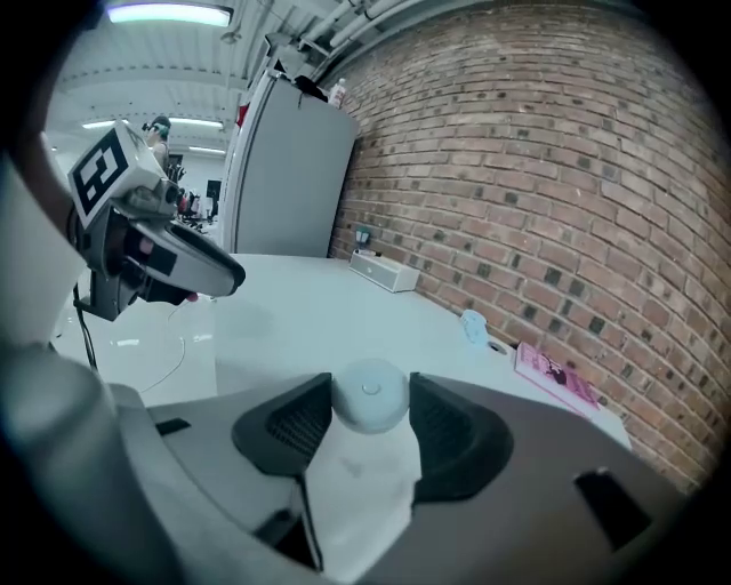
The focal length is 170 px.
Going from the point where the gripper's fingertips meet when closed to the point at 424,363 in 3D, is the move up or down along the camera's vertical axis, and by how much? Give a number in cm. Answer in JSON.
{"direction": "down", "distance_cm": 7.2}

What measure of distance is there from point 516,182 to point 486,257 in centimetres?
25.3

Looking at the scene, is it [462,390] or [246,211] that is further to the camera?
[246,211]

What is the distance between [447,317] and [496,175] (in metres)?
0.476

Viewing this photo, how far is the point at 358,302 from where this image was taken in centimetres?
44.1

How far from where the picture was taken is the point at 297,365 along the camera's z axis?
21.1 cm

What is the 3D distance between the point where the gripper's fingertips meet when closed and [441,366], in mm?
234

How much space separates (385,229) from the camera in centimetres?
75.1

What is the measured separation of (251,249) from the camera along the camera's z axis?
27.65 inches

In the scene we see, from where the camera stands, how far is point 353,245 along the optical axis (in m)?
0.921

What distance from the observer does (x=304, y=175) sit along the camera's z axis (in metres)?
0.705

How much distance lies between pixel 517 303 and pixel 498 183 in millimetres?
367

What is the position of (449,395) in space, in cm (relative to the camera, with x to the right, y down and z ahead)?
(3.5, 4.6, 6.5)

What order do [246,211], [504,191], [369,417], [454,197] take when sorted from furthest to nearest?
[246,211] → [454,197] → [504,191] → [369,417]

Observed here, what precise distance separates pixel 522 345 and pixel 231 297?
71.8 centimetres

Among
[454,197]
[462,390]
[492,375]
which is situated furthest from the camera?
[454,197]

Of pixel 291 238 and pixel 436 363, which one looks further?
pixel 291 238

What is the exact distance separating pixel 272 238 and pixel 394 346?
764 mm

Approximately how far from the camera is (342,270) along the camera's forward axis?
67.5cm

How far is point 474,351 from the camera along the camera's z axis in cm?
35.0

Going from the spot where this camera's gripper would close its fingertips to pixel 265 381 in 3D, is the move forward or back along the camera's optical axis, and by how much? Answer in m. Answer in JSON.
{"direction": "forward", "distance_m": 0.066}

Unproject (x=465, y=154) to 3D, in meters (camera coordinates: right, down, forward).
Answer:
(0.329, -0.472, 0.461)

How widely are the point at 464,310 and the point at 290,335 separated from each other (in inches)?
20.28

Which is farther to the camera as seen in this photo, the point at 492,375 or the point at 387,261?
the point at 387,261

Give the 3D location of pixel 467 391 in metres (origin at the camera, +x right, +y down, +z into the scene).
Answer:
(0.044, 0.045, 0.066)

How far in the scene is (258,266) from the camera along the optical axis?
0.490 metres

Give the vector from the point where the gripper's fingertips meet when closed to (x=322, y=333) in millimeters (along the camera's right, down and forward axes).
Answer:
(-76, 20, 182)
